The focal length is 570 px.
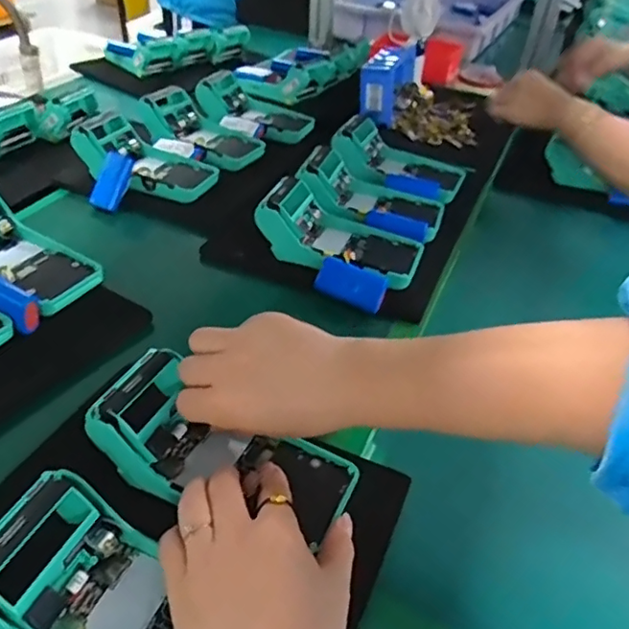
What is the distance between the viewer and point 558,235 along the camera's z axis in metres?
0.89

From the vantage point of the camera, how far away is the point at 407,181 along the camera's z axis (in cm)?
71.5

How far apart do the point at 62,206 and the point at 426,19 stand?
0.67 m

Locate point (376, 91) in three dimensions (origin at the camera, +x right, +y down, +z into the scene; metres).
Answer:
(0.094, -0.339, 0.869)

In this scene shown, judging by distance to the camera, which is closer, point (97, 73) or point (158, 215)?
point (158, 215)

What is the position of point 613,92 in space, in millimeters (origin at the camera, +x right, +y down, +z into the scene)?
(556, -414, 1064)

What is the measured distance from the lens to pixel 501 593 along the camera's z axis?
379 millimetres

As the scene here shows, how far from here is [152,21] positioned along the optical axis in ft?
6.81

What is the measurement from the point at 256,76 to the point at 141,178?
37.9 centimetres

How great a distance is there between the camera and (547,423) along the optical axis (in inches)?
11.93

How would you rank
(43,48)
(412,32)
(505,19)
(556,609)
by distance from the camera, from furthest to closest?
1. (43,48)
2. (505,19)
3. (412,32)
4. (556,609)

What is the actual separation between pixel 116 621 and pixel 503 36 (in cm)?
165.8

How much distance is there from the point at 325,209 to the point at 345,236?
38 mm

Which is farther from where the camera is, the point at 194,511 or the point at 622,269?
the point at 622,269

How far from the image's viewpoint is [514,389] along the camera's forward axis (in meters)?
0.31

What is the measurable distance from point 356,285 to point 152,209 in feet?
0.92

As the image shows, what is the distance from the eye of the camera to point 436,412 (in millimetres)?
326

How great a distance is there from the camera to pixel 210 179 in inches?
28.25

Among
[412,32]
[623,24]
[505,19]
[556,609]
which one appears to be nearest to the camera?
[556,609]

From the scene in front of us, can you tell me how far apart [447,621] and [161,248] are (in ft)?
1.50

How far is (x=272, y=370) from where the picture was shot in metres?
0.34

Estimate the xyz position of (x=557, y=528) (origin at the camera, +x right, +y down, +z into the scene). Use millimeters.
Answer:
(173, 153, 407)

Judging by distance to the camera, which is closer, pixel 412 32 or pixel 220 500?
pixel 220 500
